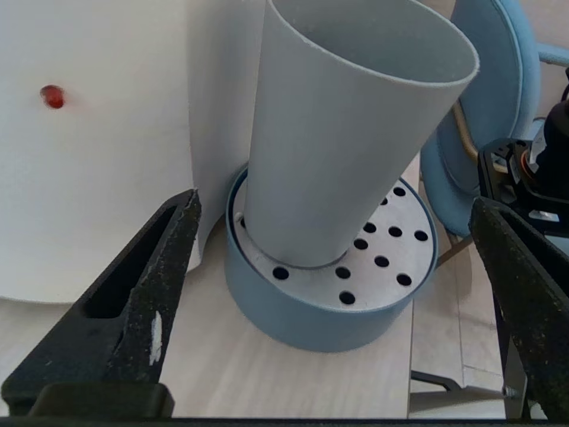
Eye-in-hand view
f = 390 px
> Of the two, the point at (242, 42) and the point at (135, 85), which one is farther back?
the point at (242, 42)
